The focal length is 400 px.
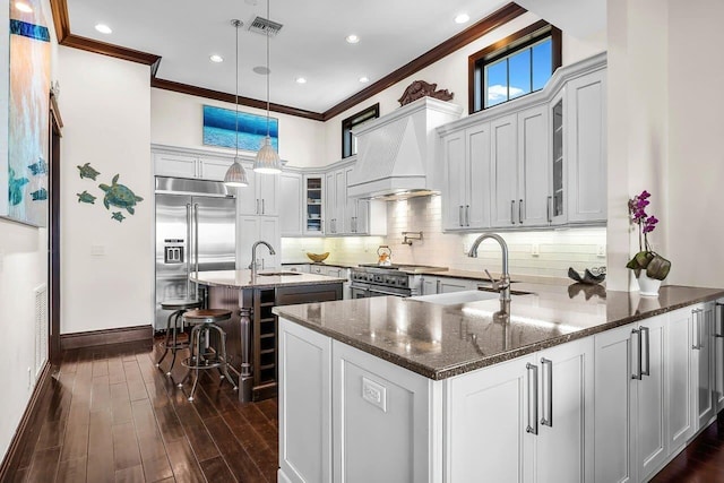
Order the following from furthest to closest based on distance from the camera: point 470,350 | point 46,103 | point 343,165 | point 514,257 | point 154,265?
1. point 343,165
2. point 154,265
3. point 514,257
4. point 46,103
5. point 470,350

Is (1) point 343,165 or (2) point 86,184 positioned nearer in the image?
(2) point 86,184

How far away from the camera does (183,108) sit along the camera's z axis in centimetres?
599

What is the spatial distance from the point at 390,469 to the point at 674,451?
1822 mm

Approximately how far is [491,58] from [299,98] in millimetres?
3226

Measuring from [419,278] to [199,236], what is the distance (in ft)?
10.0

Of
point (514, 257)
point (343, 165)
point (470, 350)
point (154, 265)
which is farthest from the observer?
point (343, 165)

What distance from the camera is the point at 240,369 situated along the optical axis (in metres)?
3.26

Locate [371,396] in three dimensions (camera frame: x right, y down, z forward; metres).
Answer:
(0.03, 0.51, 1.33)

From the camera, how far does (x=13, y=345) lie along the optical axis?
7.46 ft

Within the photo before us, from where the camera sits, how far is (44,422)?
2.66m

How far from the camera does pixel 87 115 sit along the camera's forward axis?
15.2ft

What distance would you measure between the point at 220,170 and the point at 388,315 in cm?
477

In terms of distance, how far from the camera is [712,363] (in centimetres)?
245

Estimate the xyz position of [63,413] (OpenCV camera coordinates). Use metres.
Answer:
(-2.07, 1.19, 2.81)

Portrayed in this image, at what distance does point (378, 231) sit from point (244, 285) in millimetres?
3083

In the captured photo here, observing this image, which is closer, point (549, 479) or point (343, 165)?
point (549, 479)

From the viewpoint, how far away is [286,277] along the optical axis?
12.2 ft

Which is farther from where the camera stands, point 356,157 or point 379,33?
point 356,157

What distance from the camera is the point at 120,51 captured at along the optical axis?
15.6 ft

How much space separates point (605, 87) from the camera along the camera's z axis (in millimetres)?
2828

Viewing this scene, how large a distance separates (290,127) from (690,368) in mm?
6298

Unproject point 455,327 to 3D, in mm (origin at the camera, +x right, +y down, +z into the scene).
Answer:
(352, 324, 1525)
